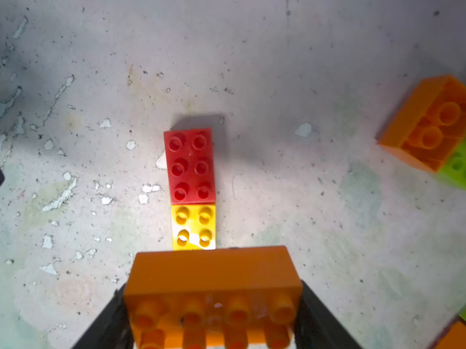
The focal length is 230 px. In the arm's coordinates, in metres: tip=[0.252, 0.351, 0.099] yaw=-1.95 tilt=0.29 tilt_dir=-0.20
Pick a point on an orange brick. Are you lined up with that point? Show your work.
Orange brick: pixel (214, 297)
Where the gripper would land: (209, 289)
Gap right in the image: about 0.003 m
Gap up in the image: about 0.009 m, ignoring height (the point only appears below the landing spot because of the viewpoint)
Image right, in the arm's axes = (cos(yaw), sin(yaw)) = (cos(-1.95), sin(-1.95)) = (-0.370, -0.929)
Image up, in the arm's axes = (-sin(yaw), cos(yaw)) = (0.929, -0.370)
Move = gap right * image right + gap up * image up = 0.003 * (-0.370, -0.929) + 0.009 * (0.929, -0.370) = (0.007, -0.006) m
New position = tip + move = (0.252, 0.351) + (0.007, -0.006) = (0.259, 0.345) m
Distance to move = sqrt(0.007^2 + (-0.006)^2) = 0.009 m
Lined up (within 0.02 m)? 0.009 < 0.02, so yes
